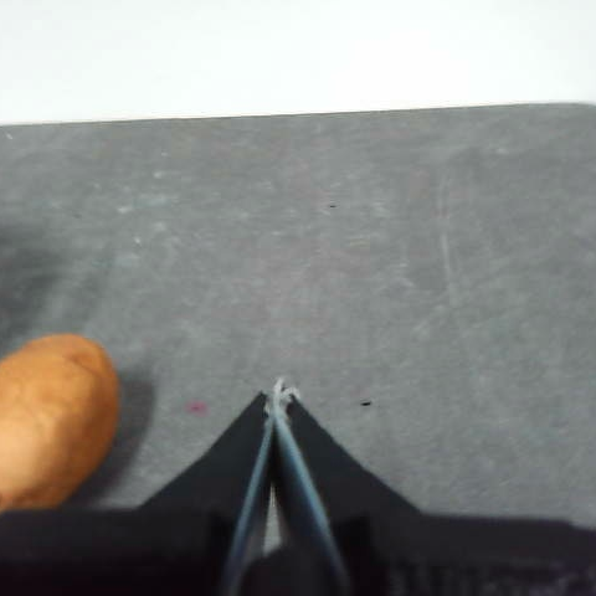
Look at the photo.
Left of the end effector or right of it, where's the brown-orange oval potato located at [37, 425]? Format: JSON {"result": "left"}
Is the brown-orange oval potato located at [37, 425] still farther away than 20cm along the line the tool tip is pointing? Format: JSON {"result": false}
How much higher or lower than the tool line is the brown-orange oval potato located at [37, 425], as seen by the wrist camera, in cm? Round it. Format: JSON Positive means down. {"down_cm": 5}
